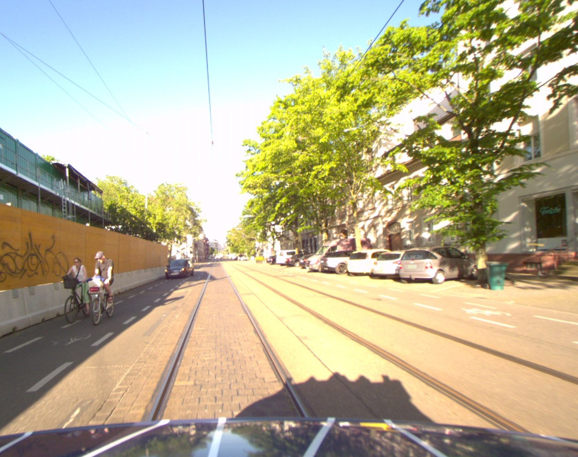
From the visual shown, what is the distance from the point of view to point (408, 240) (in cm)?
2673

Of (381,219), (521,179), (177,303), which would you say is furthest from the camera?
(381,219)

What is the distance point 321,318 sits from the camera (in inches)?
326

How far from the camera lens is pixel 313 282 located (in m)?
19.2

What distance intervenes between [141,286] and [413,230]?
65.0 feet

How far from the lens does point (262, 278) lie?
21461 mm

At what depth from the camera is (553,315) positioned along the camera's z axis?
907cm

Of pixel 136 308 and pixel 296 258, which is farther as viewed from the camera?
pixel 296 258

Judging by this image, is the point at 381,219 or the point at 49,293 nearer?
the point at 49,293

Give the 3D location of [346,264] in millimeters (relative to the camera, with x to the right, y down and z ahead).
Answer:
(3698, 2600, 23757)

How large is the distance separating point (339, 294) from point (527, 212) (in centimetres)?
1060

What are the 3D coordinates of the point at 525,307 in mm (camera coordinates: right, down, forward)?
(6237, 2216, 10172)

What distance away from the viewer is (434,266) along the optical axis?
48.2 ft

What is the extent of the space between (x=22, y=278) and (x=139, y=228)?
2897 cm

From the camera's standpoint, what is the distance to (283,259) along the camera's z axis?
4160 cm

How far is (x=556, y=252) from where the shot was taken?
16.7 meters

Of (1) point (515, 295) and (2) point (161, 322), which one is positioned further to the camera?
(1) point (515, 295)

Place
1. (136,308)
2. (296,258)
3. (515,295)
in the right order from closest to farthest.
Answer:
(136,308) → (515,295) → (296,258)

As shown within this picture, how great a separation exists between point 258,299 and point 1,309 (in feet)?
26.0

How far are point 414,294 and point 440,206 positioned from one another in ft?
11.2

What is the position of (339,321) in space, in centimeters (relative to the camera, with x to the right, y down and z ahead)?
(113, 224, 796)

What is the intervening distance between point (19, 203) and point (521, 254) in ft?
85.6

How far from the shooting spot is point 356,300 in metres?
11.6
